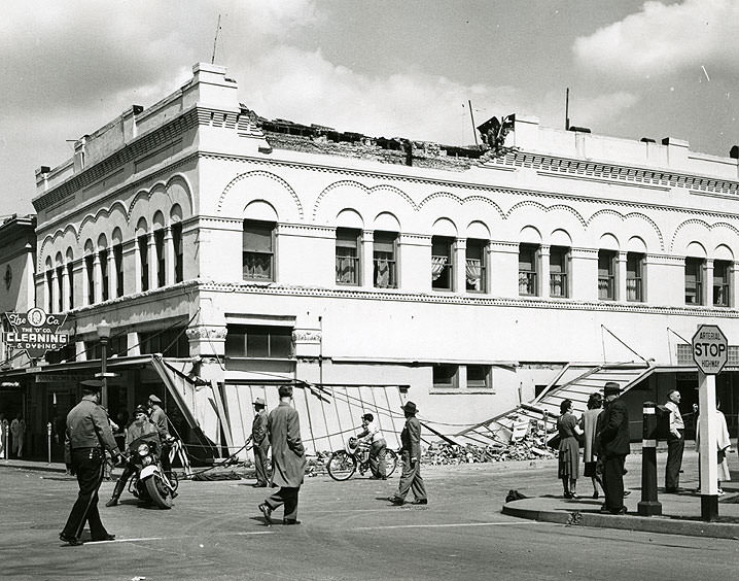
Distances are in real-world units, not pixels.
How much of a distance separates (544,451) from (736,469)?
655 centimetres

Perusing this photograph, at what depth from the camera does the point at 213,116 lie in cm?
3109

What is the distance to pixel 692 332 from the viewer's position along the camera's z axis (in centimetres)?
3966

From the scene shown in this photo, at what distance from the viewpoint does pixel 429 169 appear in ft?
114

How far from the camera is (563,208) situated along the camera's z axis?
3712 centimetres

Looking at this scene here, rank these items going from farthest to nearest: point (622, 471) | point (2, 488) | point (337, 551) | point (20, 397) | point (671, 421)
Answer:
point (20, 397)
point (2, 488)
point (671, 421)
point (622, 471)
point (337, 551)

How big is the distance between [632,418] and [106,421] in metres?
26.6

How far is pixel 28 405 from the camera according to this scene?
4438 centimetres

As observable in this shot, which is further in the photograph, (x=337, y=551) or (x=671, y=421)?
(x=671, y=421)

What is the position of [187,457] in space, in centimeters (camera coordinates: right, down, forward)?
(-486, 448, 2856)

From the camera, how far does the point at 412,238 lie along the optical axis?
112 ft

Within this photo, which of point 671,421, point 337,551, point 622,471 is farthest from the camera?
point 671,421

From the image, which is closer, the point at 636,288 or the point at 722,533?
the point at 722,533

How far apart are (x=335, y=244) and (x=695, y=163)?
15.7 metres

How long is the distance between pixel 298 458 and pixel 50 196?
3051 cm

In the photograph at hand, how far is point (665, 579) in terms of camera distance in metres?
10.3

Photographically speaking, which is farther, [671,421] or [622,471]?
[671,421]

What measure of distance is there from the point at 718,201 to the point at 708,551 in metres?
30.5

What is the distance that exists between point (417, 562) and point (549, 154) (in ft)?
89.1

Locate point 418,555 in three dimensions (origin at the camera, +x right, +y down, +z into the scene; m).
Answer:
(0.55, 2.99, 12.04)

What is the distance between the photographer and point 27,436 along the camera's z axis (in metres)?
43.6

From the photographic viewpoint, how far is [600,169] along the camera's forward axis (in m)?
37.9

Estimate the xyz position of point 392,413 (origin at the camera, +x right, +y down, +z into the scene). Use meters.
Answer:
(0.68, 3.63, 31.48)
